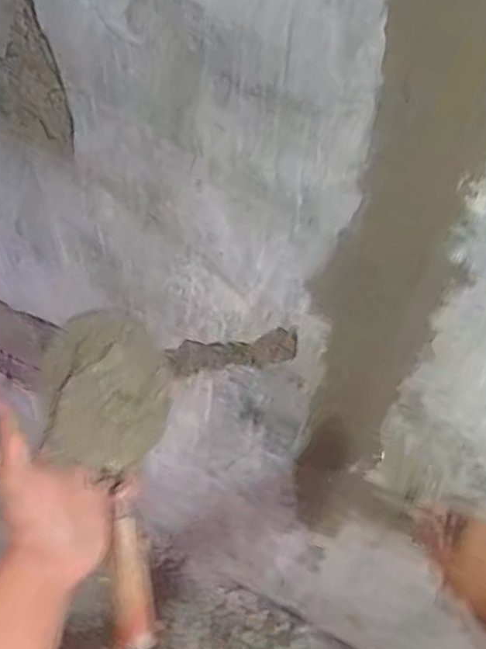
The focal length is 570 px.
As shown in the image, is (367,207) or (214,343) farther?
(214,343)

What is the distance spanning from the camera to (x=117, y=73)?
60.2 cm

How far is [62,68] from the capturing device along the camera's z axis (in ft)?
2.091

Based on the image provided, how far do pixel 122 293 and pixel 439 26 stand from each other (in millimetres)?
570

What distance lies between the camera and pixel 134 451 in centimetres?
45.3

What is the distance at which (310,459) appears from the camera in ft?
2.934

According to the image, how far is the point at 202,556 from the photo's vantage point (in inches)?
55.81

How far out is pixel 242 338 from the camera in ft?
2.598

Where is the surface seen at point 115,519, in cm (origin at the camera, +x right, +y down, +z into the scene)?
(-10.0, 15.4, 45.1)

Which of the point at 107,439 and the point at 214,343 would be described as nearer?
the point at 107,439

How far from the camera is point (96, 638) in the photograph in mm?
1309

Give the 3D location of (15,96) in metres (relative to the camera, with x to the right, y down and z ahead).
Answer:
(-0.279, -0.279, 0.706)

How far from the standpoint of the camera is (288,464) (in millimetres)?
954

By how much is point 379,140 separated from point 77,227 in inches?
18.48

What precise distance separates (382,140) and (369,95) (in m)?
0.040

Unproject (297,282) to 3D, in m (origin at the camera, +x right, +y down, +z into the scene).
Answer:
(0.063, -0.049, 0.664)

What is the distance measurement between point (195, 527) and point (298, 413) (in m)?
0.728

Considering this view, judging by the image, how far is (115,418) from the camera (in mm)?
463

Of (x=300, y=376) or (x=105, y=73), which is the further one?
(x=300, y=376)

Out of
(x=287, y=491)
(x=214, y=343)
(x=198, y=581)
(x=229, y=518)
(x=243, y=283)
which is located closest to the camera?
(x=243, y=283)

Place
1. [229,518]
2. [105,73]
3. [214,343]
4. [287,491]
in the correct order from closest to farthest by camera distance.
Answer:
[105,73], [214,343], [287,491], [229,518]

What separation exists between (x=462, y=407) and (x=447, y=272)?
0.610 ft

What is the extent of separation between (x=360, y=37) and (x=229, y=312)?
388 mm
